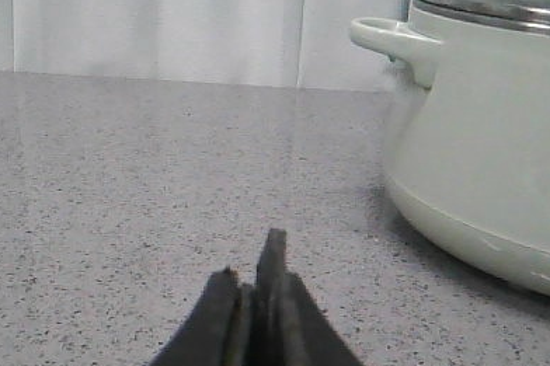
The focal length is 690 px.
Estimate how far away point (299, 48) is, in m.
0.771
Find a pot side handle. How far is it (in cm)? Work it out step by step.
Location: (393, 38)
Endpoints: (351, 22), (437, 67)
Apparent span = √((437 - 351)² + (67 - 22)²) = 97 px
Actual span ≈ 5.3 cm
Depth = focal length · actual span / apparent span = 690 · 5.3 / 97 = 37.7 cm
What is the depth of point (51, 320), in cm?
30.0
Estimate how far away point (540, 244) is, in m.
0.311
